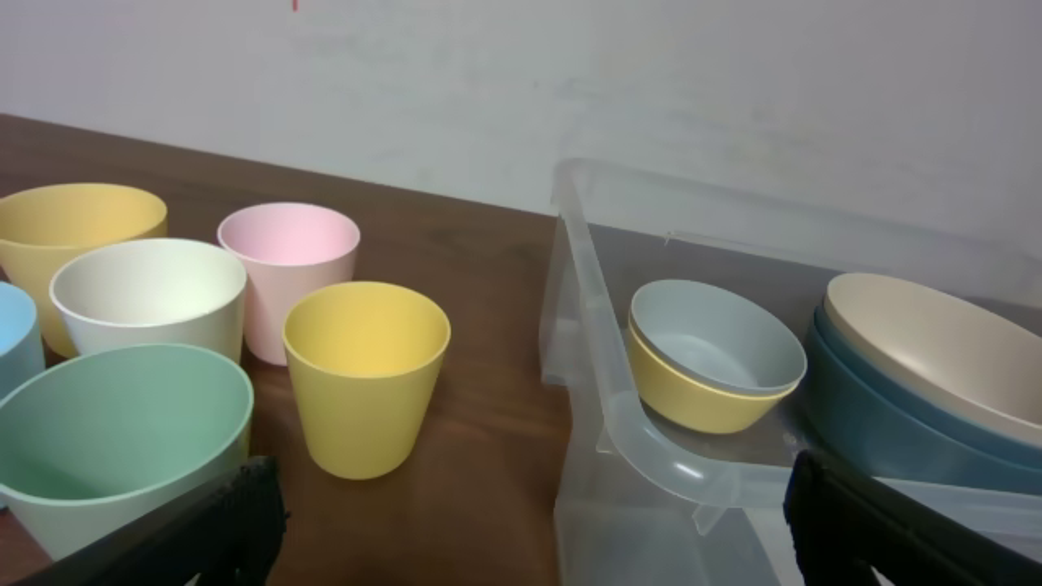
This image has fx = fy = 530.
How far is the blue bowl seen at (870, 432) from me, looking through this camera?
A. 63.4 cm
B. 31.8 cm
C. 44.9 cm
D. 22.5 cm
B.
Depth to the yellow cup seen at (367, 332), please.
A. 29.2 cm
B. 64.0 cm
A.
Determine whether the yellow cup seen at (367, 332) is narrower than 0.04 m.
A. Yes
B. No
B.
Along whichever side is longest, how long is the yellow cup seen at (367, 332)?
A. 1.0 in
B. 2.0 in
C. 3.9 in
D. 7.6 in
C.
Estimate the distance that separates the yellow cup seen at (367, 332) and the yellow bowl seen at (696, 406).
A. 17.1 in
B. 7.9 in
B.
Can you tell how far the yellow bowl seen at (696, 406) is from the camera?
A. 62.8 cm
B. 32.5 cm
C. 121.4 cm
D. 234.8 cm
B.
